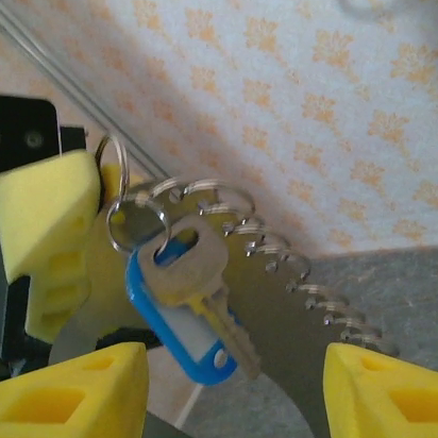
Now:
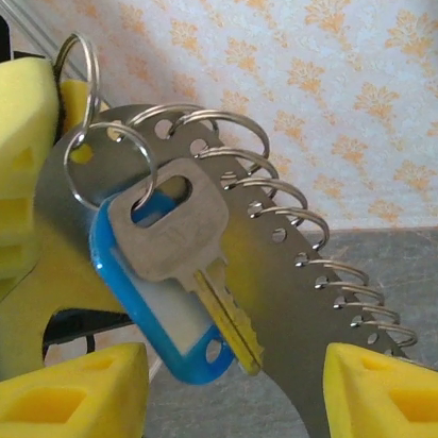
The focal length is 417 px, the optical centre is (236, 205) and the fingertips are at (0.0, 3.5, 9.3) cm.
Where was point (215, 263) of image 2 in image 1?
[218, 292]
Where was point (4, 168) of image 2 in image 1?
[64, 231]
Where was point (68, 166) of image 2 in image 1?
[109, 226]
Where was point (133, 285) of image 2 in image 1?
[156, 310]
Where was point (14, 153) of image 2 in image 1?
[70, 221]
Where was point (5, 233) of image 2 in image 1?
[66, 277]
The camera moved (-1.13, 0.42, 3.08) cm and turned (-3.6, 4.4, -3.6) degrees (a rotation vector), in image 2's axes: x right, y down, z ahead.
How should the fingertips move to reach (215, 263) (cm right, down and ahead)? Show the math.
Match in image 1: (218, 292)
Lens distortion: small
With the camera's turn undone = (218, 292) rotated by (3.6, -4.4, 3.6) degrees = (182, 263)
Disparity in x = 182 - 215 = -33 px
Pixels from centre = 182 - 236 = -54 px
Depth = (focal length * move right - pixels from centre * move ahead) / disparity = (417 * (-1.13) - (-54) * 3.08) / (-33) = (-471.21 - (-166.32)) / (-33) = -304.89 / (-33) = 9.2 cm
Right of the camera = (x - centre x) * depth / focal length = (215 - 236) * 9.2 / 417 = -0.5 cm
Down from the camera = (y - centre y) * depth / focal length = (263 - 205) * 9.2 / 417 = 1.3 cm
Offset = (right, down, depth) - fingertips = (-0.5, 1.3, 9.2) - (0.0, 3.5, 9.3) = (-0.5, -2.2, -0.1) cm
Between the fingers? no
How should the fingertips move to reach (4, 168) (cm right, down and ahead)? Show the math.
Match in image 1: (64, 231)
Lens distortion: small
With the camera's turn undone = (64, 231) rotated by (3.6, -4.4, 3.6) degrees = (25, 193)
Disparity in y = 193 - 168 = 25 px
Pixels from centre = 193 - 205 = -12 px
Depth = (focal length * move down - pixels from centre * move ahead) / disparity = (417 * 0.42 - (-12) * 3.08) / 25 = (175.14 - (-36.96)) / 25 = 212.1 / 25 = 8.5 cm
Right of the camera = (x - centre x) * depth / focal length = (4 - 236) * 8.5 / 417 = -4.7 cm
Down from the camera = (y - centre y) * depth / focal length = (168 - 205) * 8.5 / 417 = -0.8 cm
Offset = (right, down, depth) - fingertips = (-4.7, -0.8, 8.5) - (0.0, 3.5, 9.3) = (-4.7, -4.3, -0.8) cm
Between the fingers? no
